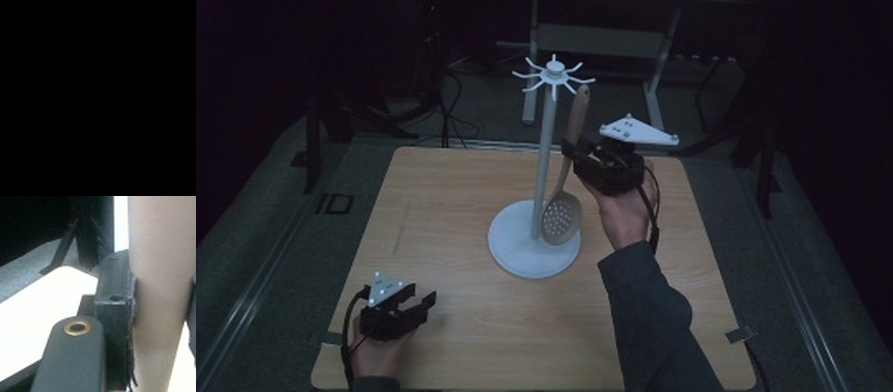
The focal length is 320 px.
The range from the camera to the tan handle @ x=170, y=235 is 3.0 inches.
Straight-line distance, point x=83, y=219 to the tan handle @ x=170, y=235: 57.6 inches.
The straight-line distance between point x=74, y=251 and point x=39, y=328 is 53.2 inches.
In camera coordinates, point x=81, y=357 has a depth of 2.5 inches.
The estimated distance from point x=184, y=370 to point x=155, y=373 is 14.7 inches.
Between point x=92, y=357 and point x=81, y=357, the distance is 0.1 inches.
